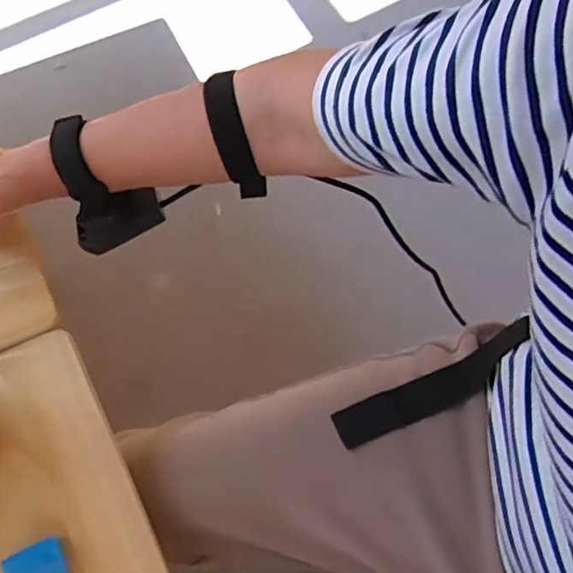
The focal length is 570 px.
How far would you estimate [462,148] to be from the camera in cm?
27.2

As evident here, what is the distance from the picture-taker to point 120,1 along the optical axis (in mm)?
1266

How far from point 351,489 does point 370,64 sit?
1.041 ft

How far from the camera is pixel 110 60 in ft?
4.022

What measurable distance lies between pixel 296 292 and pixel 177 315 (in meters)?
0.222

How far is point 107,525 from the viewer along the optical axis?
0.425 m

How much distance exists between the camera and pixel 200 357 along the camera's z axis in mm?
1055

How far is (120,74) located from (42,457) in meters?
1.023

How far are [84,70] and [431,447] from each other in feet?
3.623

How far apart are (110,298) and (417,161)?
78.0 centimetres

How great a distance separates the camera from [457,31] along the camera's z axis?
0.258 m

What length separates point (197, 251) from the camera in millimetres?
999

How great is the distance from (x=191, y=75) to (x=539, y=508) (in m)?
1.159

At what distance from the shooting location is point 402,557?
45.2 cm

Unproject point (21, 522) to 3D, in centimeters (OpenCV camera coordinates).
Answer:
(-21.0, 18.7, 42.1)

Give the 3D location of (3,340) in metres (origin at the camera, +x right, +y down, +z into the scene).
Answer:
(-0.247, 0.047, 0.466)

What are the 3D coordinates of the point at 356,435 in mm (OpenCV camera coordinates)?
(53, 122, 467)

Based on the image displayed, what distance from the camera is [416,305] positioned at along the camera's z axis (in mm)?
1071
